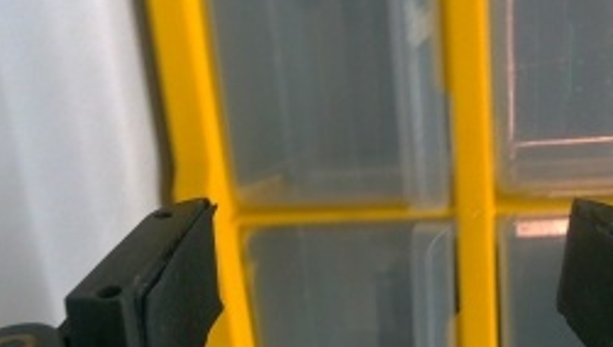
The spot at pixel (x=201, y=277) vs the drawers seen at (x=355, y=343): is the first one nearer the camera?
yes
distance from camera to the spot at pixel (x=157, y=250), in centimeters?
8.3 centimeters
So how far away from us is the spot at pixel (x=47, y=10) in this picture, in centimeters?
15.9 centimeters
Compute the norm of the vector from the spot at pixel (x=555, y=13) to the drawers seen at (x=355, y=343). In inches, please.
5.2 inches
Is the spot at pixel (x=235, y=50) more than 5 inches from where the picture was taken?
yes
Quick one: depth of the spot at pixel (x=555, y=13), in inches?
6.2 inches
